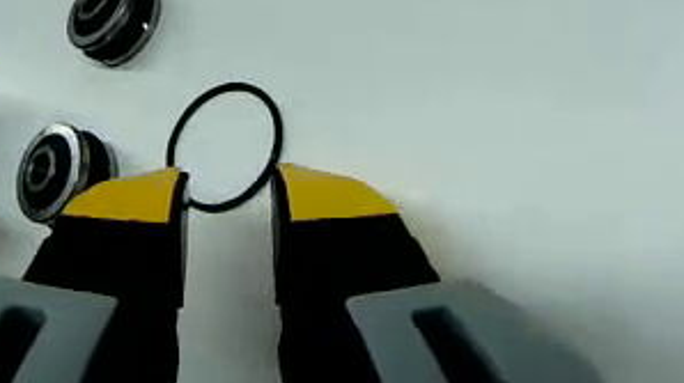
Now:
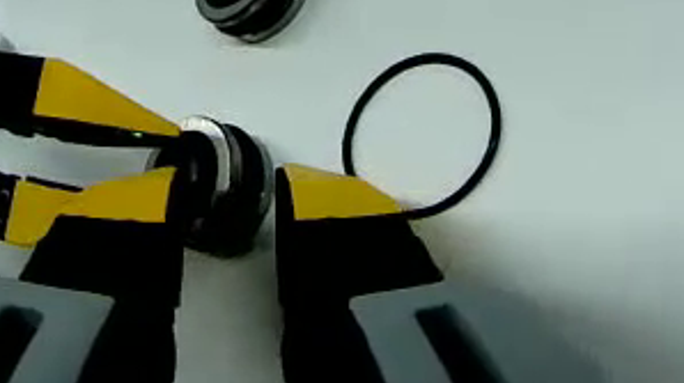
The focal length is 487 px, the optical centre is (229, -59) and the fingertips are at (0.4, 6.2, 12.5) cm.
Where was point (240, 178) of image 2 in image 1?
[86, 174]
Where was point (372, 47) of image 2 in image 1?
[201, 72]
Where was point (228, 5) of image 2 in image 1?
[89, 34]
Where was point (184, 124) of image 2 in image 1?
[48, 129]
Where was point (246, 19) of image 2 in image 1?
[104, 46]
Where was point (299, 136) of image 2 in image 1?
[137, 145]
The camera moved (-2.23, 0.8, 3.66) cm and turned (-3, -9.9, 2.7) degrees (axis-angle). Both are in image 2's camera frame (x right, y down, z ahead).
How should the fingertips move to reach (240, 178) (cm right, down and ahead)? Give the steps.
Match in image 1: (86, 174)
Lens distortion: too large to triangulate
Depth ~ 12.4 cm
Right of the camera ~ 0.3 cm
Down from the camera ~ 6.6 cm
From the fingertips = (right, down, depth) - fingertips = (0.3, 6.6, 12.4) - (0.4, 6.2, 12.5) = (-0.1, 0.4, -0.1) cm
Would closing now pinch that exact spot? yes
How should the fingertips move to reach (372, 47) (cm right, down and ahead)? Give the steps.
Match in image 1: (201, 72)
Lens distortion: too large to triangulate
Depth ~ 13.5 cm
Right of the camera ~ 4.2 cm
Down from the camera ~ 3.1 cm
From the fingertips = (right, down, depth) - fingertips = (4.2, 3.1, 13.5) - (0.4, 6.2, 12.5) = (3.8, -3.1, 1.0) cm
Would closing now pinch that exact spot? no
